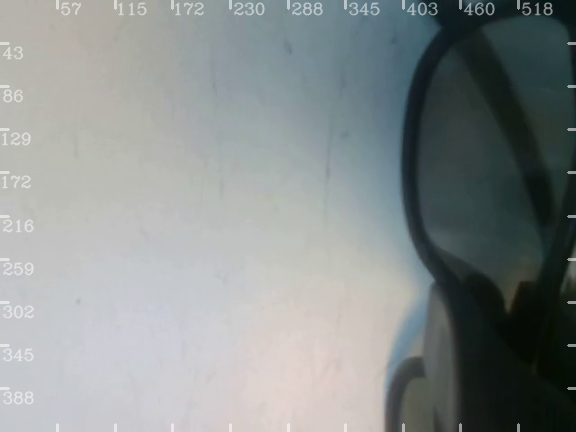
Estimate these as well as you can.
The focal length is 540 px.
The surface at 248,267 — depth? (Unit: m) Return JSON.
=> {"value_m": 0.148}
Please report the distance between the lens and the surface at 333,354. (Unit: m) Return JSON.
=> {"value_m": 0.154}
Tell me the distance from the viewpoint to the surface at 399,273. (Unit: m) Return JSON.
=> {"value_m": 0.145}
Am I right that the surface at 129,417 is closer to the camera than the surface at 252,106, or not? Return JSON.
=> {"value": false}
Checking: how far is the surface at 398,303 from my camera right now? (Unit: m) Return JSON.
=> {"value_m": 0.148}
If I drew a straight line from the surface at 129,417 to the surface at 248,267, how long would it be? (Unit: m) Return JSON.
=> {"value_m": 0.060}
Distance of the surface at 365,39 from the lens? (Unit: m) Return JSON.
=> {"value_m": 0.130}
